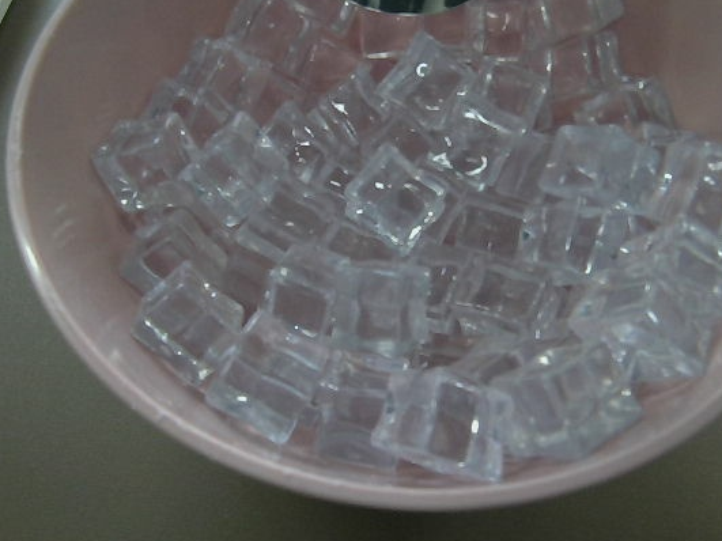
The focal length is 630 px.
**Give your best guess for how wide the ice at (x=186, y=321) is. Answer in centimeters.**
2.6 cm.

**In this picture, how far from the camera is the ice at (x=186, y=321), in centimeters?**
17.2 cm.

